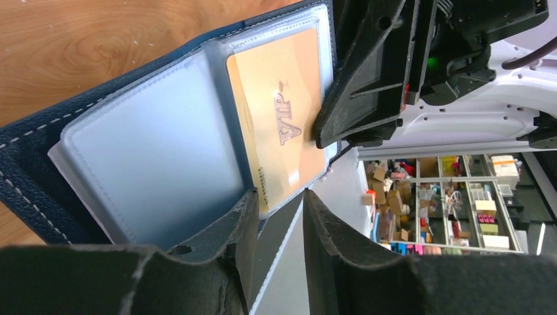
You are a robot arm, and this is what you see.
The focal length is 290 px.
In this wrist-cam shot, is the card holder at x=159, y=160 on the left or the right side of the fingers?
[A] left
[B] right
[A] left
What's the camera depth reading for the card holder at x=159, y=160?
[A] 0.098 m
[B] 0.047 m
[A] 0.098 m
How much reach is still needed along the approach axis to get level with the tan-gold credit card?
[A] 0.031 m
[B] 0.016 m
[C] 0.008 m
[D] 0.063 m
[A] 0.031 m
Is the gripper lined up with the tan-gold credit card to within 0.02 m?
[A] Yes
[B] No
[B] No
